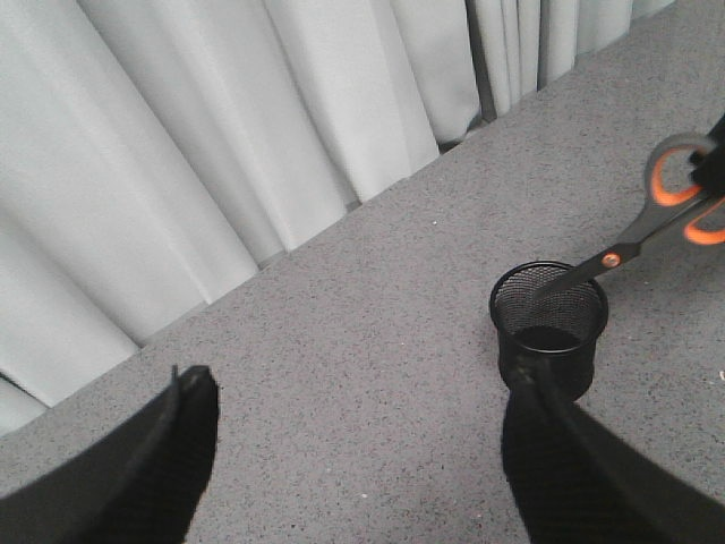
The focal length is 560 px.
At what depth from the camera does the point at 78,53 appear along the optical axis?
0.42 m

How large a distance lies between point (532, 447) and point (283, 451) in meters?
0.45

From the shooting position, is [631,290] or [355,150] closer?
[631,290]

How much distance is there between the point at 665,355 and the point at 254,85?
448 mm

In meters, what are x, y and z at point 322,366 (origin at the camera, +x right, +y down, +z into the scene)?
(-0.042, 0.119, 0.565)

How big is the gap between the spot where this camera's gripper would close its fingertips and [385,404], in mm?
423

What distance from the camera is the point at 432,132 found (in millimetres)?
708

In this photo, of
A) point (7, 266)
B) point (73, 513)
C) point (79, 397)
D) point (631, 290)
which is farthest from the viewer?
point (79, 397)

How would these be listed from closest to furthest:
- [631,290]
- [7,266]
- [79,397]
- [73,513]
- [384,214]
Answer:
[73,513] < [7,266] < [631,290] < [79,397] < [384,214]

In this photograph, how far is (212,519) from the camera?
48.6 cm

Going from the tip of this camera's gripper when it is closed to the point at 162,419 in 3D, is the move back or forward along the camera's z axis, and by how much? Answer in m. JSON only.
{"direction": "back", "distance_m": 0.028}

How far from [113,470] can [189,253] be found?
0.53m

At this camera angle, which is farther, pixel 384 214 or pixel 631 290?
pixel 384 214

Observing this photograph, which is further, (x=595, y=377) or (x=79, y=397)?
(x=79, y=397)

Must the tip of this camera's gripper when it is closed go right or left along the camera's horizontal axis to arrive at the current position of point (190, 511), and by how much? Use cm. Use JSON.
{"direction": "left", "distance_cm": 3.0}

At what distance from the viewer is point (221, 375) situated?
1.913ft

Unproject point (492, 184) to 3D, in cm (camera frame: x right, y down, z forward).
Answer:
(15.9, -8.0, 68.8)

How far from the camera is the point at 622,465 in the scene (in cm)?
7.9

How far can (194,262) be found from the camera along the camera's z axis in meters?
0.59

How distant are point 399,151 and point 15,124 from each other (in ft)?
1.29

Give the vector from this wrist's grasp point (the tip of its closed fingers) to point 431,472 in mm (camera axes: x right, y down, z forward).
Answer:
(57, 155, 358)

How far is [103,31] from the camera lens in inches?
17.70

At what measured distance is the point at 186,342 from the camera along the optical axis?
62.2 centimetres

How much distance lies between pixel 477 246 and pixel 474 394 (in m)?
0.18

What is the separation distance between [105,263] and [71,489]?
1.736ft

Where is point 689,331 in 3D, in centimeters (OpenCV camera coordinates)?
(29.5, 7.4, 51.0)

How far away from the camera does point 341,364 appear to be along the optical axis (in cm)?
56.3
